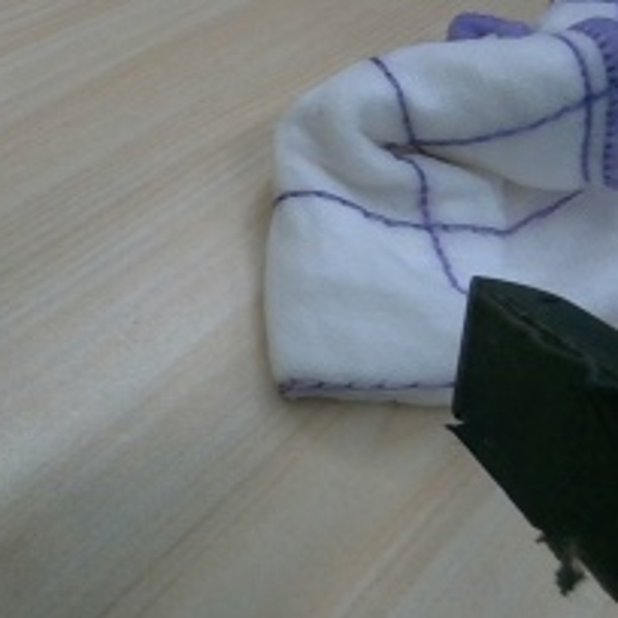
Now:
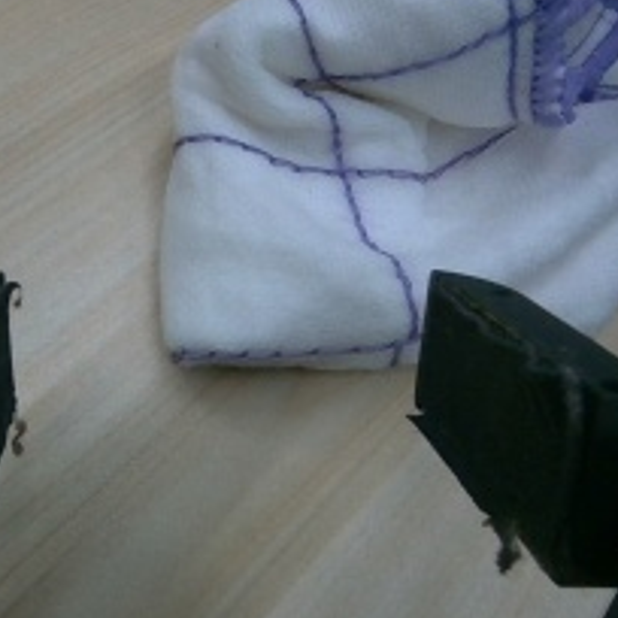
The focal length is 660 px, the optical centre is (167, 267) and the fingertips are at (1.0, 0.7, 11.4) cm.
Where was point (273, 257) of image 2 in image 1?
[376, 299]
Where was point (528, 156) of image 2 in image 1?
[598, 216]
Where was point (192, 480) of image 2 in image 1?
[300, 501]
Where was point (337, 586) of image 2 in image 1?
[438, 607]
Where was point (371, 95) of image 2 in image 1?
[455, 159]
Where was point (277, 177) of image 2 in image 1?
[372, 229]
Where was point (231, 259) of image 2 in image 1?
[337, 300]
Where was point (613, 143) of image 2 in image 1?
out of view
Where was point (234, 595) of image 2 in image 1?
[345, 608]
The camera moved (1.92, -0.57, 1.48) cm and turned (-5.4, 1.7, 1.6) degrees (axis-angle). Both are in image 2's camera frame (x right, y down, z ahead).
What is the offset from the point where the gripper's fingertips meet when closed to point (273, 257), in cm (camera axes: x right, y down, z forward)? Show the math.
Match in image 1: (376, 299)
Lens distortion: small
Corrected for the turn = (376, 299) rotated by (5.4, -1.7, -1.6) degrees = (355, 231)
Parallax in x = 355 - 273 = 82 px
Pixels from centre = 355 - 167 = 188 px
Depth = (focal length × move right - pixels from centre × move ahead) / parallax = (660 × 1.92 - 188 × 1.48) / 82 = (1267.2 - 278.24) / 82 = 988.96 / 82 = 12.1 cm
Right of the camera = (x - centre x) × depth / focal length = (273 - 167) × 12.1 / 660 = 1.9 cm
Down from the camera = (y - centre y) × depth / focal length = (257 - 267) × 12.1 / 660 = -0.2 cm
From the fingertips = (right, down, depth) - fingertips = (1.9, -0.2, 12.1) - (1.0, 0.7, 11.4) = (0.9, -0.9, 0.7) cm
Would the fingertips close on that exact spot? maybe
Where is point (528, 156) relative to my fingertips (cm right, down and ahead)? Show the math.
Match in image 1: (598, 216)
Lens distortion: small
Corrected for the turn = (598, 216) rotated by (5.4, -1.7, -1.6) degrees = (573, 143)
Parallax in x = 573 - 528 = 45 px
Pixels from centre = 573 - 167 = 406 px
Depth = (focal length × move right - pixels from centre × move ahead) / parallax = (660 × 1.92 - 406 × 1.48) / 45 = (1267.2 - 600.88) / 45 = 666.32 / 45 = 14.8 cm
Right of the camera = (x - centre x) × depth / focal length = (528 - 167) × 14.8 / 660 = 8.1 cm
Down from the camera = (y - centre y) × depth / focal length = (156 - 267) × 14.8 / 660 = -2.5 cm
From the fingertips = (right, down, depth) - fingertips = (8.1, -2.5, 14.8) - (1.0, 0.7, 11.4) = (7.1, -3.2, 3.4) cm
Would the fingertips close on that exact spot? no
